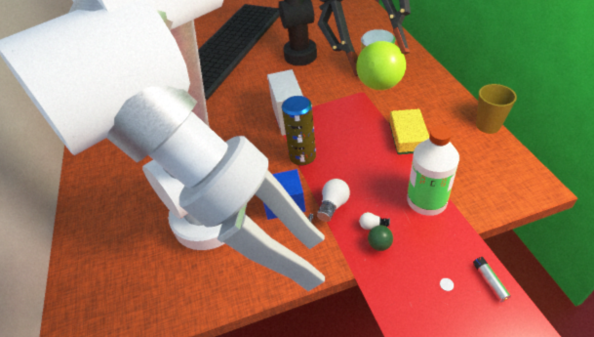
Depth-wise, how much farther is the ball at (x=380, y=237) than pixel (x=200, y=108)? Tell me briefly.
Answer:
Around 0.143 m deeper.
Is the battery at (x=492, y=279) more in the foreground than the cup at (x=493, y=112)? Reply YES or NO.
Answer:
YES
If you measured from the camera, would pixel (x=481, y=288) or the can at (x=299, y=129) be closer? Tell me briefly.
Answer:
Pixel (x=481, y=288), I think.
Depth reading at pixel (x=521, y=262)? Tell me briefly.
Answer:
1.281 m.
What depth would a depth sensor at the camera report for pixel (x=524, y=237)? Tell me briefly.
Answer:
Roughly 1.312 m.
